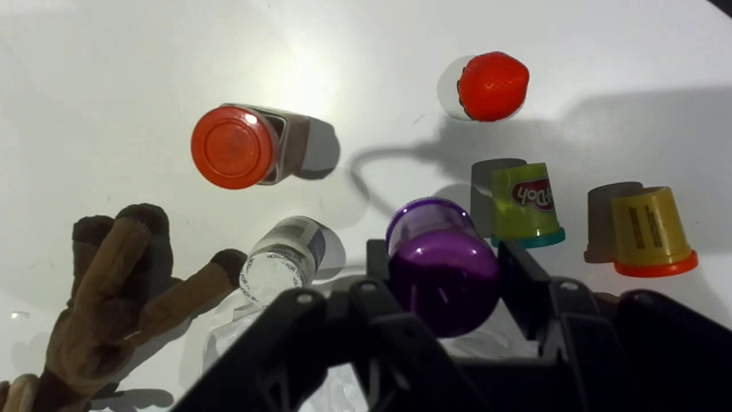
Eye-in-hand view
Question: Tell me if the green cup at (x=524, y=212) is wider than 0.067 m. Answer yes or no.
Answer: No

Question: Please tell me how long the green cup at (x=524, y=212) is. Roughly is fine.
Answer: 0.06 m

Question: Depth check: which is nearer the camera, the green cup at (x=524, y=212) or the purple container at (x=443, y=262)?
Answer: The purple container

